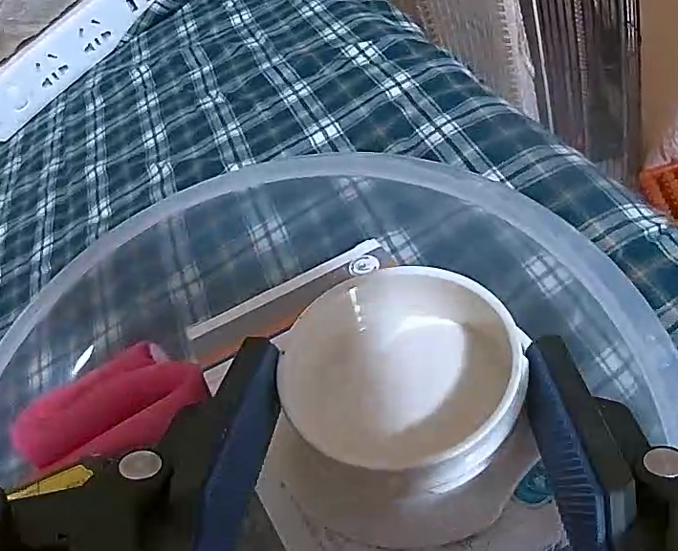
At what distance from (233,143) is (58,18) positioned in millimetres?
242

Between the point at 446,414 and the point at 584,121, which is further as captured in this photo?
the point at 584,121

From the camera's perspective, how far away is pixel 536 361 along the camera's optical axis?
0.105 metres

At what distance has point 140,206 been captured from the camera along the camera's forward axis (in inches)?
10.20

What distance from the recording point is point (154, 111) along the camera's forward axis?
12.41 inches

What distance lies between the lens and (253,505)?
129mm

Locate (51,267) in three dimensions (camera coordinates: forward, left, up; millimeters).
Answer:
(262, 140, 0)

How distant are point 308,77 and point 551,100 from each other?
0.392 meters

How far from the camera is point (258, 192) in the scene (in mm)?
196

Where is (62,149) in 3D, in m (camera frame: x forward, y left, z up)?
(0.336, 0.176, 0.073)

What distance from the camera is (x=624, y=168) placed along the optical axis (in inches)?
27.83

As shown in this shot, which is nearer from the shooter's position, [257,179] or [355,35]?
[257,179]

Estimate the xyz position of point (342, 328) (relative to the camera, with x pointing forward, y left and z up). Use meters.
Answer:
(0.125, -0.001, -0.011)

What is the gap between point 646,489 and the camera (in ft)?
0.226

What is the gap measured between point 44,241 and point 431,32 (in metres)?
0.374

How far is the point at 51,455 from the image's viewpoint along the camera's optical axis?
169mm

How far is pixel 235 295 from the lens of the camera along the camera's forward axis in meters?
0.211

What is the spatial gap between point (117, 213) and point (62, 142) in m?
0.118

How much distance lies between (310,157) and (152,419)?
0.097 metres

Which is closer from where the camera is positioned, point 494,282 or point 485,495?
point 485,495

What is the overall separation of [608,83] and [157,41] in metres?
0.474

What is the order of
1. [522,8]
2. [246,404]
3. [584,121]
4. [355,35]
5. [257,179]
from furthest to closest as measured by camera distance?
[584,121]
[522,8]
[355,35]
[257,179]
[246,404]

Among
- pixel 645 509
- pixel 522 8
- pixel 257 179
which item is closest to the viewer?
pixel 645 509
